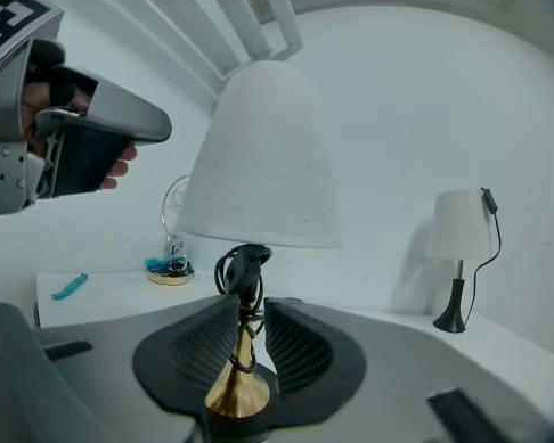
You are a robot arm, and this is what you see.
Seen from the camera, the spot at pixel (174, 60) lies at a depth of 0.551 m.
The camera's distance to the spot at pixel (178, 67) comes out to 0.581 m.
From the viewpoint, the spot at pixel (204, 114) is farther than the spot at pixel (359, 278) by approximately 0.260 m.
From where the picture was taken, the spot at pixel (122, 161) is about 0.112 m away.
